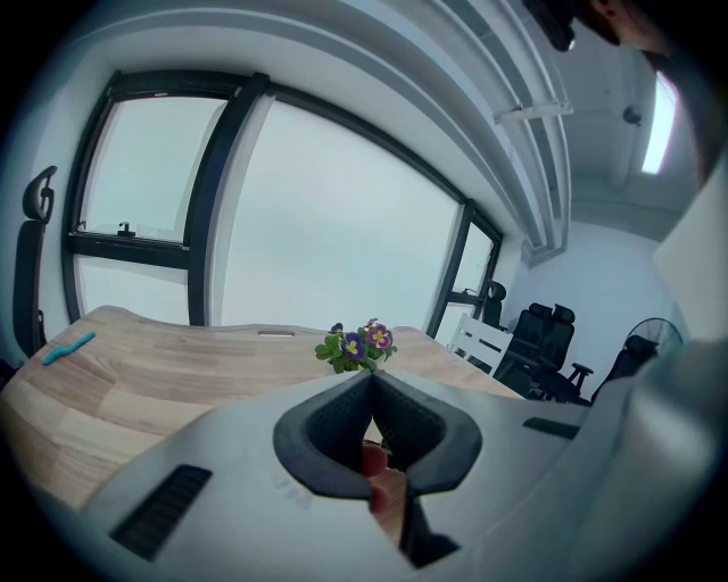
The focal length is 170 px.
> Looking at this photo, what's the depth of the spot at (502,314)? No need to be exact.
It's 177 cm away.
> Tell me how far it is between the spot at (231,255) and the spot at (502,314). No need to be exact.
Best guess: 260 cm.
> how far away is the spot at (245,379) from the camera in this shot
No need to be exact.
30 cm.
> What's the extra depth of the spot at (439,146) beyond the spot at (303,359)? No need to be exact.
About 32 cm.
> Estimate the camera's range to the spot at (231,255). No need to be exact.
The depth is 69 cm.
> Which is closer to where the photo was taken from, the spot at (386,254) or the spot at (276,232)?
That's the spot at (276,232).
